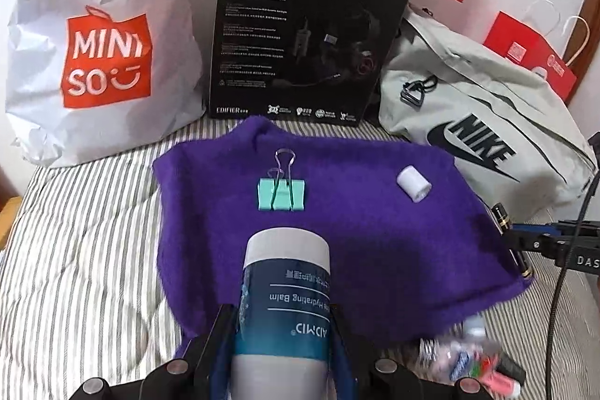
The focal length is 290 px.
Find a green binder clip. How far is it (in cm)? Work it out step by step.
Location: (280, 192)
Opposite edges: (260, 179), (303, 180)
Size in pixels = √((303 - 260)² + (180 - 179)²) = 43 px
True size ≈ 4.0 cm
Distance from the camera = focal length × true size / size in pixels = 290 × 4.0 / 43 = 27.0 cm
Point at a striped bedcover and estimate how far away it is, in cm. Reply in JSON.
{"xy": [80, 303], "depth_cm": 18.7}
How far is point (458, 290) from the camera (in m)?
0.247
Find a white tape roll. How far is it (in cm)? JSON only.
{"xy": [415, 185], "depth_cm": 29.1}
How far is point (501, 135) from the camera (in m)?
0.275
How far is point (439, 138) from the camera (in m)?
0.326
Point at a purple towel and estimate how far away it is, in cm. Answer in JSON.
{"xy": [413, 268], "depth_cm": 25.4}
